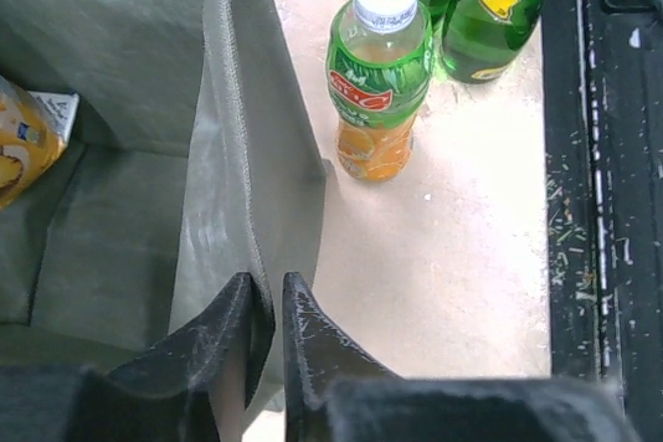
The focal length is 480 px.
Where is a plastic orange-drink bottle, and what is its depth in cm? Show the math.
Pixel: (379, 63)
Edges: (327, 69), (430, 69)
Size in the image = 430 - 327 = 103 px
Physical size ≈ 5.6 cm
Distance = focal length * physical size / size in the image = 480 * 5.6 / 103 = 26.1 cm
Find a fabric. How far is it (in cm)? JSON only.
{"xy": [147, 44], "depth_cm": 26.3}
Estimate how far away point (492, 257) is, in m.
0.399
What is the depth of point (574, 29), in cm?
44.1
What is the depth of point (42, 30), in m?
0.269
